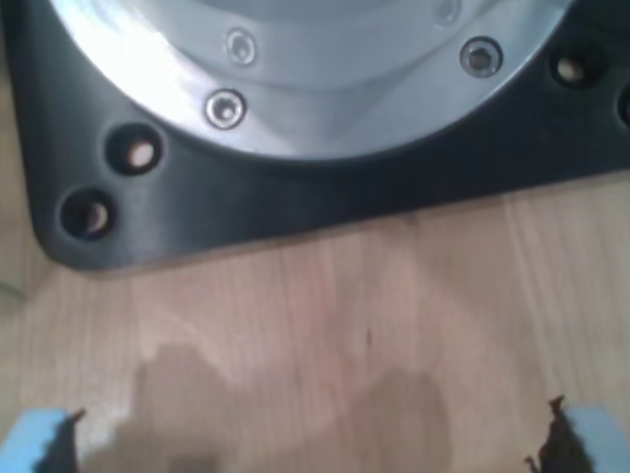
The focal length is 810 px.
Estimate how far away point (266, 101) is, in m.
0.15
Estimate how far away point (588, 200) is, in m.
0.18
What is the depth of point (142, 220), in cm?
17.7
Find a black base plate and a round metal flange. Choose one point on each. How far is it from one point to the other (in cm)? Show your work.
Black base plate: pixel (544, 131), depth ≈ 17.3 cm
Round metal flange: pixel (364, 84), depth ≈ 13.7 cm
Offset across the image ≈ 4.0 cm
Depth offset = 17.3 − 13.7 = 3.6 cm
Total distance = √(offset across the image² + depth offset²) = √(4.0² + 3.6²) = 5.4 cm
